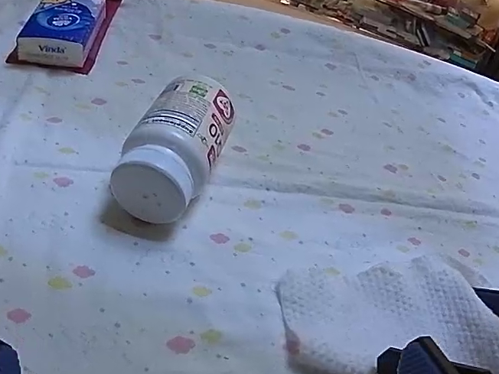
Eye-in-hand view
Sweeping a vertical line from the image's left edge toward its right, would it reach the blue tissue pack before the white supplement bottle at pixel (171, 153)? Yes.
If the arm is centered on the white supplement bottle at pixel (171, 153) and needs to be centered on the blue tissue pack, does it move right or left in the camera view? Left.
With y pointing up, when moving the mouse from the white supplement bottle at pixel (171, 153) to the blue tissue pack, is the vertical offset negative or positive? Positive.
